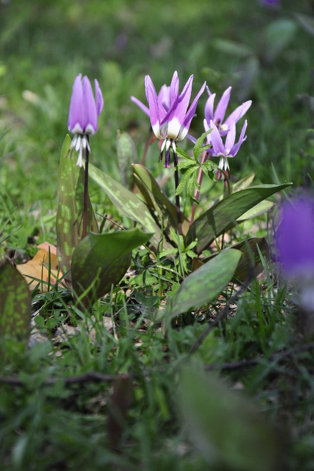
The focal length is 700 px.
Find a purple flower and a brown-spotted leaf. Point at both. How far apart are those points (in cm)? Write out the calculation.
Purple flower: pixel (172, 114), depth: about 31.2 cm
Brown-spotted leaf: pixel (103, 260), depth: about 30.0 cm
Offset in the image plane: about 7.1 cm
Depth offset = 31.2 - 30.0 = 1.2 cm
Distance = sqrt(offset in the image plane^2 + depth offset^2) = sqrt(7.1^2 + 1.2^2) = 7.2 cm
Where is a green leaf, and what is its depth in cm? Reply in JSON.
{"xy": [70, 209], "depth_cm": 32.6}
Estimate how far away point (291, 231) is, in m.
0.255
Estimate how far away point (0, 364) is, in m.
0.276
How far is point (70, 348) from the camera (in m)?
0.293
